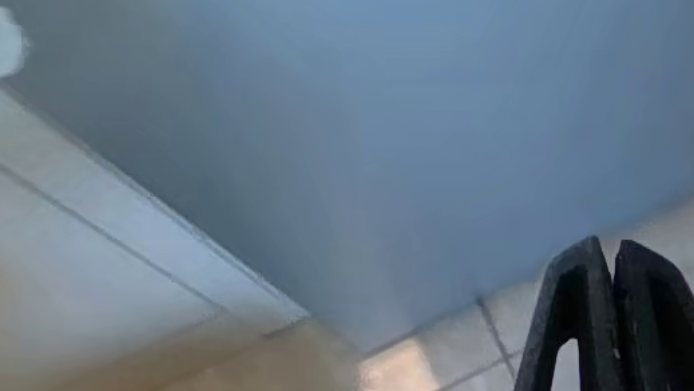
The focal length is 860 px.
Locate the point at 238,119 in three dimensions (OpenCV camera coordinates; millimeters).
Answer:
(-67, -48, 601)

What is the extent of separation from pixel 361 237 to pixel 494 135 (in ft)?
0.497

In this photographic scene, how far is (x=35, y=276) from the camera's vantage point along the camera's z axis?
823 mm

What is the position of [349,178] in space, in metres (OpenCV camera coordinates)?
(0.004, -0.013, 0.700)

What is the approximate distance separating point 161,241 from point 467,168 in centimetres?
29.5

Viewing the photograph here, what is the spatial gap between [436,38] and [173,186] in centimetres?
20.5

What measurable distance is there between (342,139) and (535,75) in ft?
0.514

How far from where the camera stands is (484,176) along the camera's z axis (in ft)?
2.517

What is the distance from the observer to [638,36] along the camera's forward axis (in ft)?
2.220

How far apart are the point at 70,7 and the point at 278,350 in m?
0.672

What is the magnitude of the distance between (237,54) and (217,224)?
6.83 inches

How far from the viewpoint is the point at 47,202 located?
2.464ft

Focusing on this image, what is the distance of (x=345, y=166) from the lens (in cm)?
68.4

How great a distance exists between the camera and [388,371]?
3.401 ft

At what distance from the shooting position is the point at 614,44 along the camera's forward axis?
0.675 m

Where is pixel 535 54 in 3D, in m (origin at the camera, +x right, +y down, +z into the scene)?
(0.140, -0.106, 0.650)

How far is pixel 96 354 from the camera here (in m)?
0.989

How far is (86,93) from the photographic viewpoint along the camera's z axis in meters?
0.541
